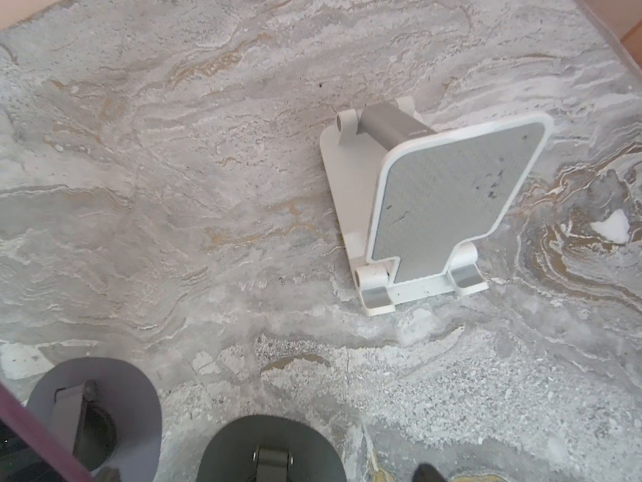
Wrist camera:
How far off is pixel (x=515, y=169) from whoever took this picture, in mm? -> 170 mm.
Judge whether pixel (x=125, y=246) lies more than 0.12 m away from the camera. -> Yes.
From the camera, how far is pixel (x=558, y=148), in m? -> 0.267 m.
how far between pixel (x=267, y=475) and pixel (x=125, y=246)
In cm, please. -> 15.0 cm.
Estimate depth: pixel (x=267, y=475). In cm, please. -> 18.4 cm.
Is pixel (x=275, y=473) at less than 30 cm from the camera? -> Yes.
